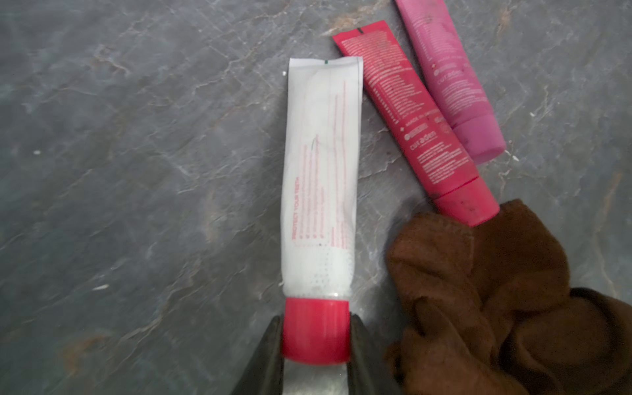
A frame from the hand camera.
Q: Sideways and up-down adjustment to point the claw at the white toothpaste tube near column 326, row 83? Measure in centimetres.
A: right 0.7 cm / up 8.6 cm
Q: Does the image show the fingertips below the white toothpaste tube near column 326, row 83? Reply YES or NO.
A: YES
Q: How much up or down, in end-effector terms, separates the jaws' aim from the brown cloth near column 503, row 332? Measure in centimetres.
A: down 3.4 cm
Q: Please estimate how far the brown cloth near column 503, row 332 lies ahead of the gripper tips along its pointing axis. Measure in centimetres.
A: 1.9 cm
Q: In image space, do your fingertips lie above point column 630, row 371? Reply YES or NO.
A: YES
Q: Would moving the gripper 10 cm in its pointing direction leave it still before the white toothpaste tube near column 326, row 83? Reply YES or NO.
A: NO
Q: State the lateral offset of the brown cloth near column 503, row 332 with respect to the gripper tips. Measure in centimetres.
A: right 10.9 cm
